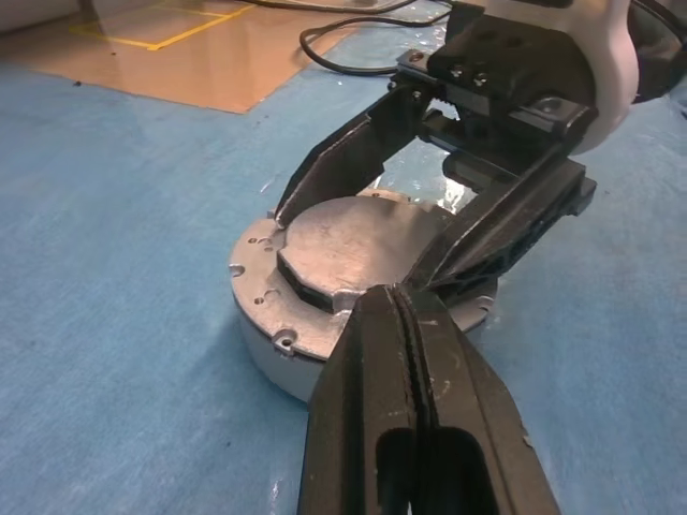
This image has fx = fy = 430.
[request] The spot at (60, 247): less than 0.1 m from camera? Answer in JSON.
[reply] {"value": false}
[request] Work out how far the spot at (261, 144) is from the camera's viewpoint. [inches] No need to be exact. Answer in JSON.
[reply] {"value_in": 12}
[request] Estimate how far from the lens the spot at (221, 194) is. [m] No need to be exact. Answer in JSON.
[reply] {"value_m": 0.24}
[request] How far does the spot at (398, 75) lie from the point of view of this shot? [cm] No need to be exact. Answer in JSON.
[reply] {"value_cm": 17}
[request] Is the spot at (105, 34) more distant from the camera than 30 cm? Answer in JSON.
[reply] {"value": true}
